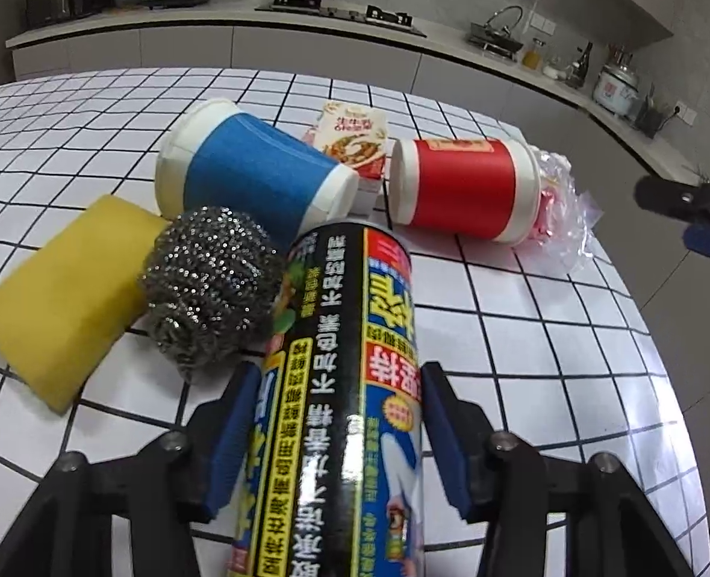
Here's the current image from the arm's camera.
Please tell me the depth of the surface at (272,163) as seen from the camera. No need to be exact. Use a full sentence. In camera coordinates, the surface at (272,163) has a depth of 15 cm.
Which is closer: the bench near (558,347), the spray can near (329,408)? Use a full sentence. Comparing how far the bench near (558,347) and the spray can near (329,408) are from the camera, the nearer is the spray can.
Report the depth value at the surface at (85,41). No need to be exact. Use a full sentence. From the lens, the surface at (85,41) is about 105 cm away.
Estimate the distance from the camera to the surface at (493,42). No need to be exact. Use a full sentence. The surface at (493,42) appears at a camera distance of 143 cm.
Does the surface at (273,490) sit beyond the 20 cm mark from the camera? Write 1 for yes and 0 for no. 0
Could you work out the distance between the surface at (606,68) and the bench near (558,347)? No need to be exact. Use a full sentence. From the surface at (606,68) to the bench near (558,347) it is 208 cm.
